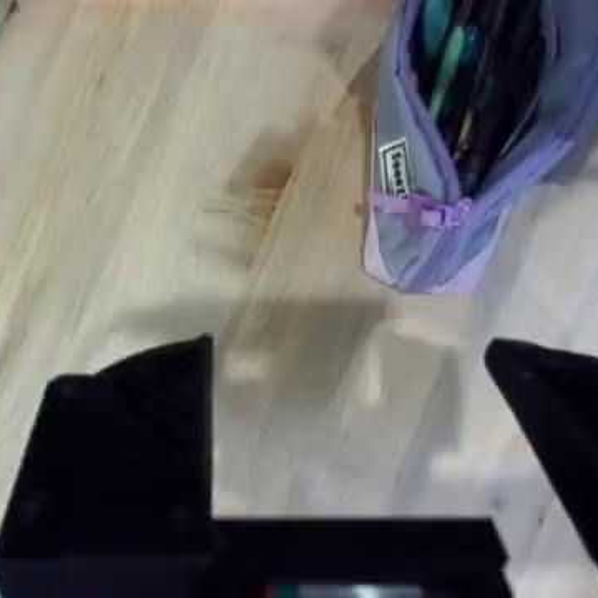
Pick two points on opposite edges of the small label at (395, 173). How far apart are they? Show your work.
Actual span ≈ 3.0 cm
Edges: (393, 142), (398, 195)
Span in the image = √((398 - 393)² + (195 - 142)²) = 53 px
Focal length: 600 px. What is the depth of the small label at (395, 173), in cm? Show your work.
Distance = focal length · actual span / span in the image = 600 · 3.0 / 53 = 34.0 cm
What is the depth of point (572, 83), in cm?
32.0
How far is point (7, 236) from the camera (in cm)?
41.6
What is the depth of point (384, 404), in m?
0.39
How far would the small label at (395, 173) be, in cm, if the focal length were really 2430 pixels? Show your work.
Distance = focal length · actual span / span in the image = 2430 · 3.0 / 53 = 137.5 cm
